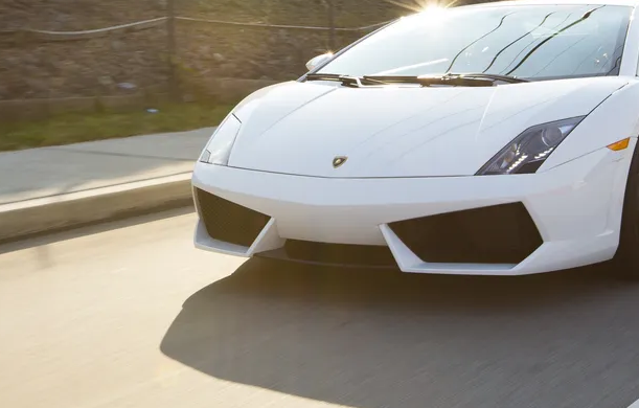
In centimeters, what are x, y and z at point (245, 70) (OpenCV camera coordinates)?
(-84, -152, 1397)

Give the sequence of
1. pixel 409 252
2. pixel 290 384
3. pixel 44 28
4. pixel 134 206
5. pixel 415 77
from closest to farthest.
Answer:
pixel 290 384 → pixel 409 252 → pixel 415 77 → pixel 134 206 → pixel 44 28

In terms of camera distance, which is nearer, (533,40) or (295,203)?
(295,203)

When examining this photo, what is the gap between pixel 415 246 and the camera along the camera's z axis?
4.78m

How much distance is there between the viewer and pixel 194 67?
13.5 meters

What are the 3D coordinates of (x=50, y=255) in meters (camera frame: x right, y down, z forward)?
(-1.35, 0.26, 6.13)

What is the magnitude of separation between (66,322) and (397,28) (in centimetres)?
269

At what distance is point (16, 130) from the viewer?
32.7ft

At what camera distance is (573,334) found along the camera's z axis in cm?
465

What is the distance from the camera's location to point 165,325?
478 cm

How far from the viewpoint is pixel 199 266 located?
19.2 ft

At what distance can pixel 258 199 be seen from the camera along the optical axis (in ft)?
16.2

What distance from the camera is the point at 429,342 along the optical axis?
4510 millimetres

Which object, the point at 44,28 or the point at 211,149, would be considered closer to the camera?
the point at 211,149

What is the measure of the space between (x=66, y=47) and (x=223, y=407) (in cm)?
916

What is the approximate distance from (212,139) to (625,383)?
7.56 ft

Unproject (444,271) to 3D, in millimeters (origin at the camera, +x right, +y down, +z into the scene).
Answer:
(474, 253, 4781)

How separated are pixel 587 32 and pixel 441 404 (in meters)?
2.75

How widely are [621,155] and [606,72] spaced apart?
0.60 m

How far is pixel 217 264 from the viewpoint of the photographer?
5851 millimetres

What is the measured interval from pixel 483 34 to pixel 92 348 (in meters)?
2.76

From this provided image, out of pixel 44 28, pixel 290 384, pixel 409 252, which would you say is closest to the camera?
pixel 290 384
